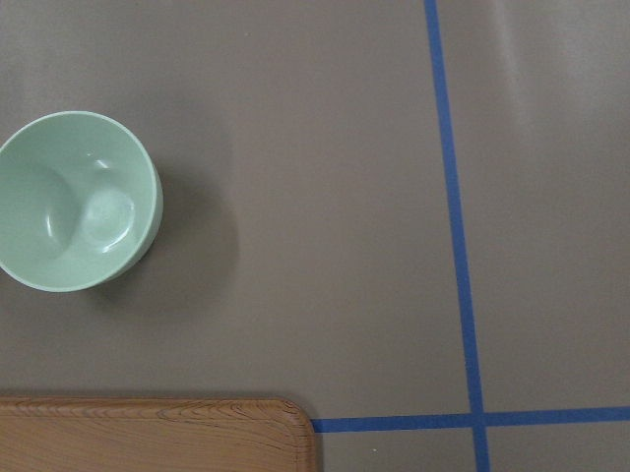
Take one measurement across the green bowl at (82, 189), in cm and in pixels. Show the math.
Real size ~ 13.1 cm
Edges: (81, 111), (81, 288)
Apparent size = 288 - 111 = 177 px
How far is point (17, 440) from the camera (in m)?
0.346
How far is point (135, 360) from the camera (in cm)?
36.3
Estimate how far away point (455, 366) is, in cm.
34.7
